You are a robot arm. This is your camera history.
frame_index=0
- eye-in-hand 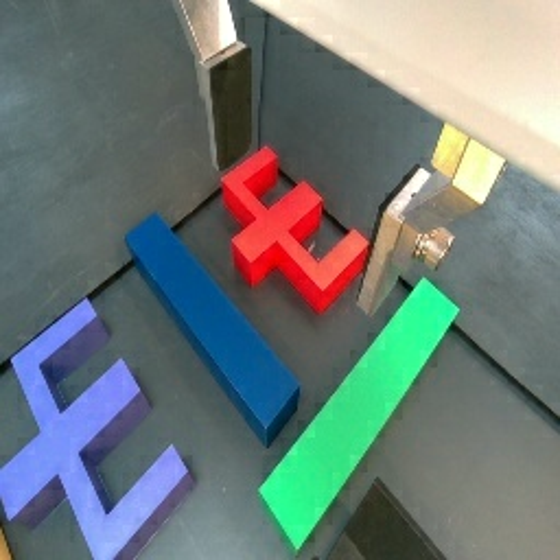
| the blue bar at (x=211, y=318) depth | 0.29 metres. |
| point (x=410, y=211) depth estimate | 0.11 metres. |
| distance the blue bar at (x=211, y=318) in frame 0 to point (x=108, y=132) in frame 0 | 0.18 metres. |
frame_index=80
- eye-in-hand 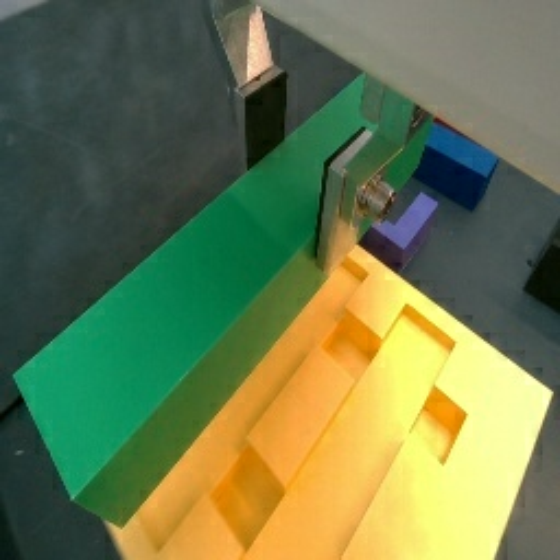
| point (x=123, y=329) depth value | 0.11 metres. |
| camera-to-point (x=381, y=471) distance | 0.21 metres. |
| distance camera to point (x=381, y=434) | 0.22 metres. |
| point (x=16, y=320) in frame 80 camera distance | 0.28 metres. |
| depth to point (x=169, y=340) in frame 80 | 0.11 metres. |
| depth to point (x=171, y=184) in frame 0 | 0.38 metres. |
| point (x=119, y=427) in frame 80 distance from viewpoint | 0.09 metres. |
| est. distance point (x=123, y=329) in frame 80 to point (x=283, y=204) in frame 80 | 0.07 metres. |
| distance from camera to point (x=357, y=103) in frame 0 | 0.35 metres. |
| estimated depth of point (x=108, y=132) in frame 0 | 0.34 metres. |
